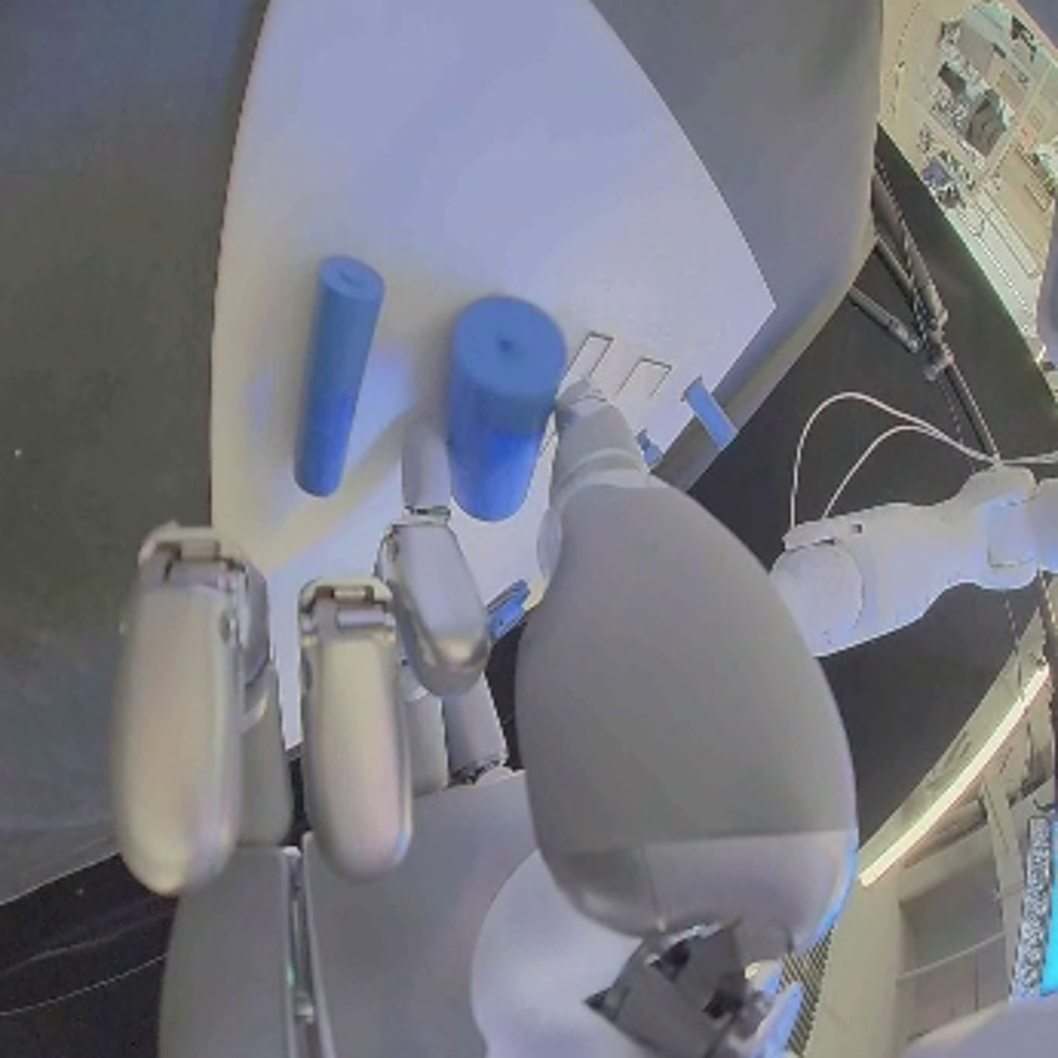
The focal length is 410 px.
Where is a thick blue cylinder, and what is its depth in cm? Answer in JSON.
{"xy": [348, 292], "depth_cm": 7.2}
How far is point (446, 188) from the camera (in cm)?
8.1
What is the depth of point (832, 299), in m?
0.464
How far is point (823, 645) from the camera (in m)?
0.320
